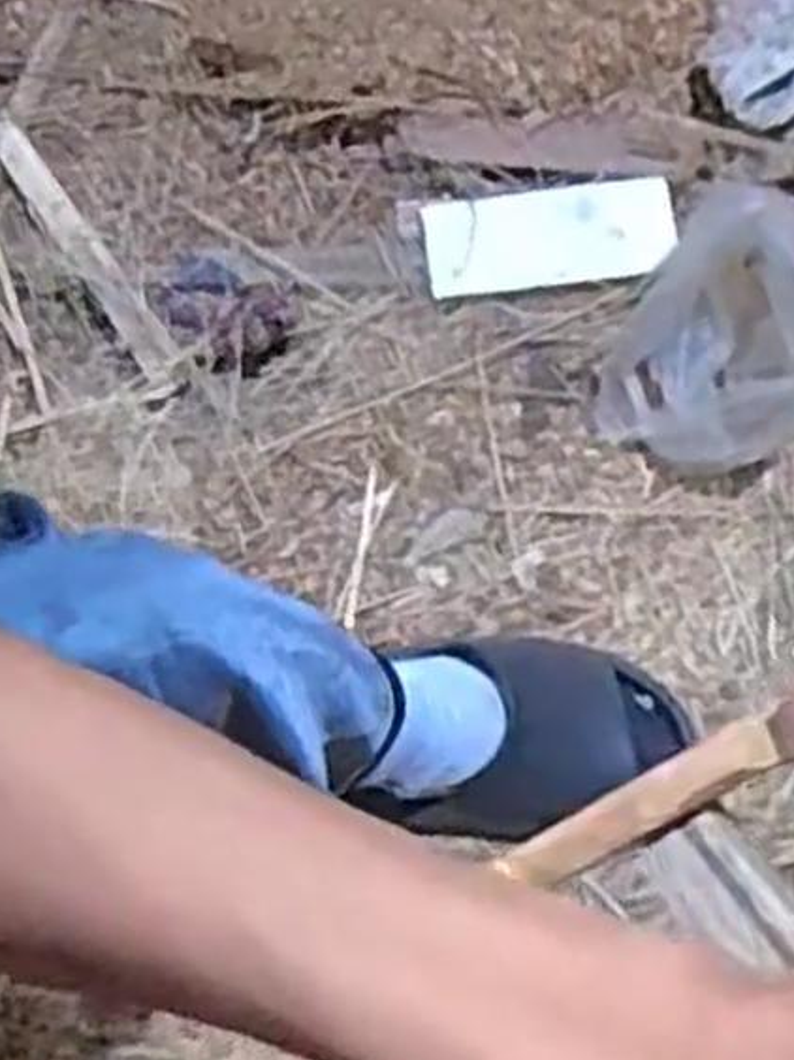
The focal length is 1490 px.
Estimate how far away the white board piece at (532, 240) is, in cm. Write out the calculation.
Edge pixels: (424, 255), (675, 222)
Physical span ~ 16.7 cm
Span in pixels = sqrt((675 - 424)**2 + (255 - 222)**2) = 253 px
Distance = focal length * physical span / span in pixels = 1490 * 16.7 / 253 = 98.4 cm
